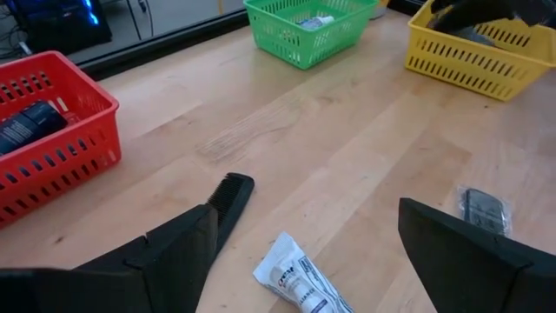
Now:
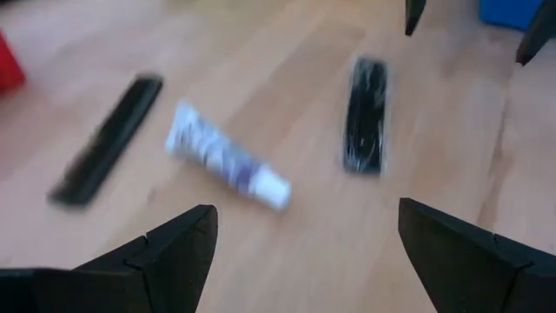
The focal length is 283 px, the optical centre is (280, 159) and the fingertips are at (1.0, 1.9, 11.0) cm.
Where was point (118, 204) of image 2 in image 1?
out of view
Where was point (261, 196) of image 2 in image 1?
out of view
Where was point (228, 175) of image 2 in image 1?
out of view
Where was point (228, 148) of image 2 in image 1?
[334, 303]
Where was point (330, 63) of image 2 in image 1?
[433, 190]
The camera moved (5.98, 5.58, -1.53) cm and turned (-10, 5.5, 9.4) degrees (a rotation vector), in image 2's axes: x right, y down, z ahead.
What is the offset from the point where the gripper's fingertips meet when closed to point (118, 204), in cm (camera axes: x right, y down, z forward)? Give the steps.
In image 1: out of view, so can't triangulate
Estimated depth: about 18.3 cm
Right of the camera = (x - centre x) * depth / focal length = (118 - 280) * 18.3 / 283 = -10.5 cm
Down from the camera = (y - centre y) * depth / focal length = (204 - 159) * 18.3 / 283 = 2.9 cm
From the fingertips = (right, down, depth) - fingertips = (-10.5, 2.9, 18.3) - (1.0, 1.9, 11.0) = (-11.5, 1.0, 7.3) cm
Would closing now pinch that exact spot? no
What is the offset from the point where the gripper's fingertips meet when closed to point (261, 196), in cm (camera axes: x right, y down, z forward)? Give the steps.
In image 1: out of view, so can't triangulate
Estimated depth: about 17.3 cm
Right of the camera = (x - centre x) * depth / focal length = (261 - 280) * 17.3 / 283 = -1.2 cm
Down from the camera = (y - centre y) * depth / focal length = (196 - 159) * 17.3 / 283 = 2.3 cm
From the fingertips = (right, down, depth) - fingertips = (-1.2, 2.3, 17.3) - (1.0, 1.9, 11.0) = (-2.2, 0.4, 6.3) cm
Would closing now pinch that exact spot? no
